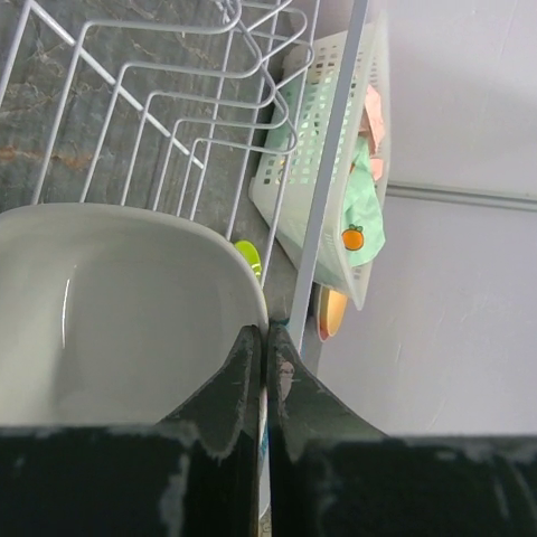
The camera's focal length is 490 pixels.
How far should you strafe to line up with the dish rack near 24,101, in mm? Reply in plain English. The horizontal offset in the image from the tool tip to the dish rack near 24,101 is 110 mm left.
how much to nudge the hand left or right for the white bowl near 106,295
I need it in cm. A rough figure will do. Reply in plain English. Taken left-right from the claw, the white bowl near 106,295 is located 6 cm left.
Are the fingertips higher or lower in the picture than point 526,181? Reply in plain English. The fingertips are lower in the picture.
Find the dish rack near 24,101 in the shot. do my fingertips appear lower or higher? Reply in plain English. In the shot, the fingertips appear lower than the dish rack near 24,101.
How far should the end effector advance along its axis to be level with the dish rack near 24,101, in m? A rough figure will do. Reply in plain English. The along-axis distance from the fingertips to the dish rack near 24,101 works out to 0.12 m.
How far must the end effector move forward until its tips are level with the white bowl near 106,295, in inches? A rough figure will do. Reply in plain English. The forward distance from the fingertips along the tool axis to the white bowl near 106,295 is 1 in.
